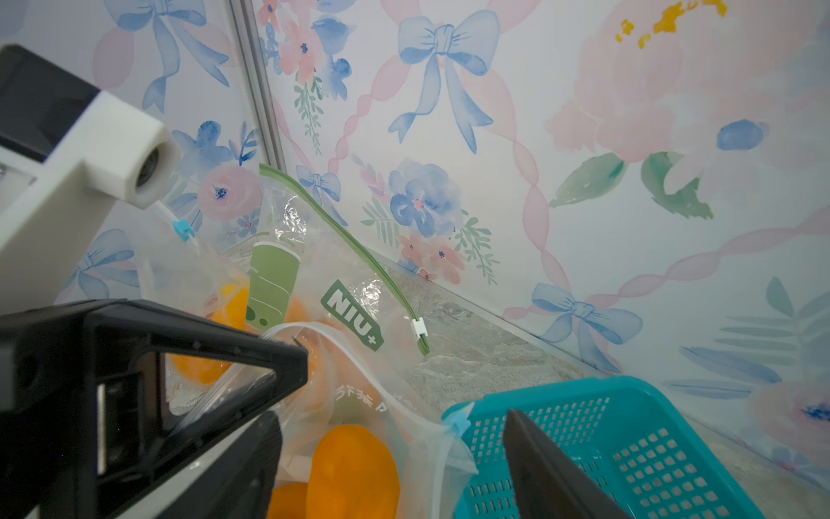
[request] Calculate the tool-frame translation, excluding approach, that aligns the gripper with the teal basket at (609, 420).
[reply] Move 26.4 cm to the right and 24.1 cm down.
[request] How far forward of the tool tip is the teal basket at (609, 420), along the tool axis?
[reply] That'd be 18.0 cm.
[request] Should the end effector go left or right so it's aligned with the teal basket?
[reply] Right, as far as I can tell.
